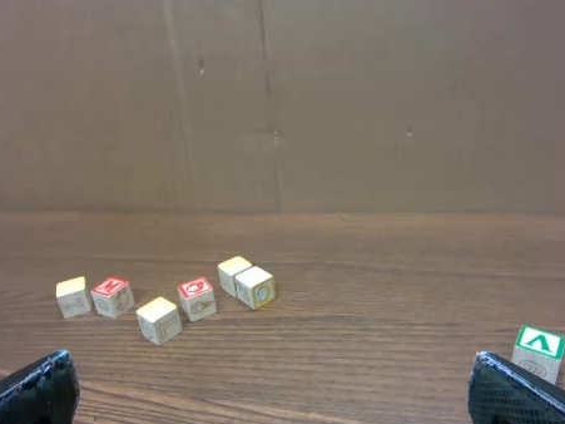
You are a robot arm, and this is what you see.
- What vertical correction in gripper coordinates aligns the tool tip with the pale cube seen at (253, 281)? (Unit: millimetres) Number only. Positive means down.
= 161
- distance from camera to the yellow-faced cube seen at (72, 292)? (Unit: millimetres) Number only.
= 444
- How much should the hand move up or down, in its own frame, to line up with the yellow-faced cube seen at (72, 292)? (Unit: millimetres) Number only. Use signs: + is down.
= 182
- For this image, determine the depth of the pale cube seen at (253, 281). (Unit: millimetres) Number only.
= 427
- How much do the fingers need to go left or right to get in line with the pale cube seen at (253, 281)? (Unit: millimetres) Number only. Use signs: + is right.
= -20
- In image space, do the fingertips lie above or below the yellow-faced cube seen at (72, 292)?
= below
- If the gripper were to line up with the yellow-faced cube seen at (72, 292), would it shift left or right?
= left
